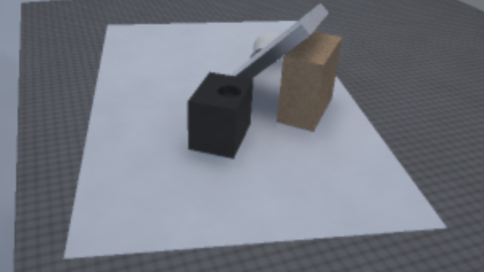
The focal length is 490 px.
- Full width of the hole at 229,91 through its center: 0.03 m
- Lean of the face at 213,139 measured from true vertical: 0°
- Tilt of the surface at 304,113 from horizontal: 90°
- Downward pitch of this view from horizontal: 34°
